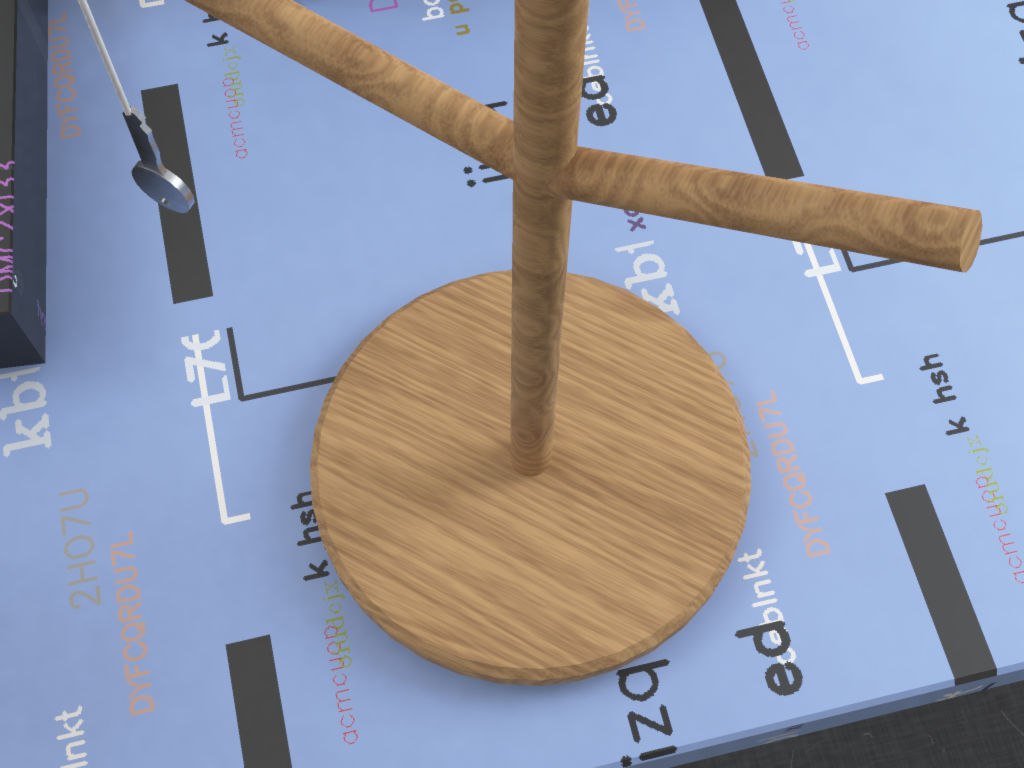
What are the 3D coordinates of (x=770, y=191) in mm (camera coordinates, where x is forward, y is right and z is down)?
(277, 52, -39)

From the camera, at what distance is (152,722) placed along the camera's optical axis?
1.470 ft

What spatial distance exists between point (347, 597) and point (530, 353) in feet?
0.43

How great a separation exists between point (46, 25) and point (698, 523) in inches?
13.25

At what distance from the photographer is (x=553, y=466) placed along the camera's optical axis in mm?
472

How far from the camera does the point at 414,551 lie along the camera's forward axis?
1.504 feet

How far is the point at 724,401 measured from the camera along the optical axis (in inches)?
18.99

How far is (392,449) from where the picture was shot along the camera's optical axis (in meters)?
0.47

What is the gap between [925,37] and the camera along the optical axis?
1.864 ft

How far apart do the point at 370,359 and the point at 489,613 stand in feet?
0.34

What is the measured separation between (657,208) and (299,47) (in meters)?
0.09

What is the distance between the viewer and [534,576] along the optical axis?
0.46m

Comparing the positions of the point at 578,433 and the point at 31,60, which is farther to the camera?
the point at 31,60

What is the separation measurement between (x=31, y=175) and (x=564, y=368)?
0.700 ft

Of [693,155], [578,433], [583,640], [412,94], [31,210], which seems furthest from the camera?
[693,155]

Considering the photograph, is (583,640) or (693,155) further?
(693,155)

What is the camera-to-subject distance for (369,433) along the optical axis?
0.48 metres

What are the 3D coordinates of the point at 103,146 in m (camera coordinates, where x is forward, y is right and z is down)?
(0.543, -0.162, -0.094)

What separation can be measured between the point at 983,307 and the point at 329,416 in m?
0.25

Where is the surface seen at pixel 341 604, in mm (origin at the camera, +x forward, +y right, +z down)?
(465, -58, 75)

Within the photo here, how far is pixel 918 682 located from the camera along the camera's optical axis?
1.492ft

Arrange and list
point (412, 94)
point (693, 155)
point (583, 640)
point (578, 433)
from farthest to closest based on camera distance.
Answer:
1. point (693, 155)
2. point (578, 433)
3. point (583, 640)
4. point (412, 94)

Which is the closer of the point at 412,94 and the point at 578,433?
the point at 412,94
